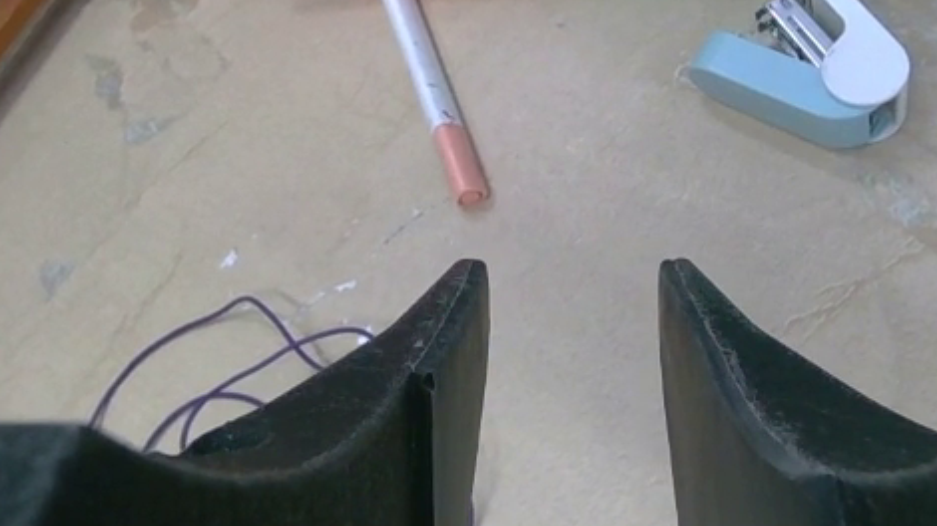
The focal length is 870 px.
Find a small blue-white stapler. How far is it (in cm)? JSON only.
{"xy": [820, 84], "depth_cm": 26.9}
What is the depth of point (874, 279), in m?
0.264
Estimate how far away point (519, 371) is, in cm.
28.3
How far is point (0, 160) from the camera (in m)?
0.392
